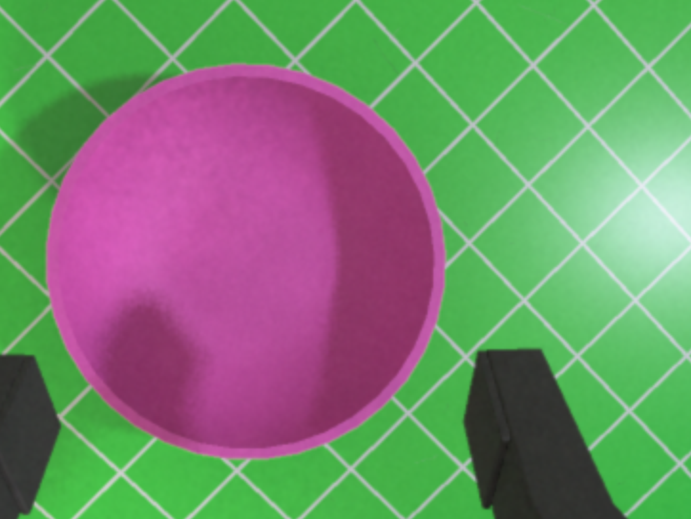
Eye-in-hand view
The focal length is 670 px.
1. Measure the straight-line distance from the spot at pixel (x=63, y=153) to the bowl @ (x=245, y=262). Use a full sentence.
The real-world distance between the spot at pixel (x=63, y=153) and the bowl @ (x=245, y=262) is approximately 6.2 cm.
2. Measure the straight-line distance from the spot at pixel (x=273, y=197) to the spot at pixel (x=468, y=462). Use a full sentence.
The real-world distance between the spot at pixel (x=273, y=197) and the spot at pixel (x=468, y=462) is approximately 10.4 cm.
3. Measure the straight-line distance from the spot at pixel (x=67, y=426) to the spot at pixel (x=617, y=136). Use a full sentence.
The real-world distance between the spot at pixel (x=67, y=426) and the spot at pixel (x=617, y=136) is approximately 19.0 cm.
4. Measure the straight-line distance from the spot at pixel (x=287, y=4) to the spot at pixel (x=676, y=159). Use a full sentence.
The real-world distance between the spot at pixel (x=287, y=4) and the spot at pixel (x=676, y=159) is approximately 12.8 cm.
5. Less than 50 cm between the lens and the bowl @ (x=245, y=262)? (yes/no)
Yes
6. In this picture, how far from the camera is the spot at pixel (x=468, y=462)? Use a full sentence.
The distance between the lens and the spot at pixel (x=468, y=462) is 21.5 cm.
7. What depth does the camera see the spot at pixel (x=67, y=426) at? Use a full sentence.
In camera coordinates, the spot at pixel (x=67, y=426) has a depth of 20.2 cm.
